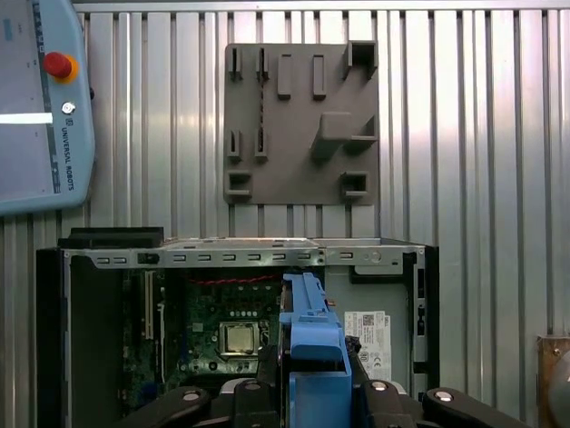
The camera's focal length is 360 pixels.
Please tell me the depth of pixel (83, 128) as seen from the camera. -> Approximately 45.1cm.
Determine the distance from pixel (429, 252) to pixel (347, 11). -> Approximately 36.4cm.
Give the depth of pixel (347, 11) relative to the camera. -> Approximately 49.7cm.
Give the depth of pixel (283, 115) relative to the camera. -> Approximately 48.3cm.
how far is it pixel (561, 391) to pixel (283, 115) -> Approximately 51.3cm.
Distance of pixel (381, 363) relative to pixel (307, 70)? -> Approximately 37.0cm.
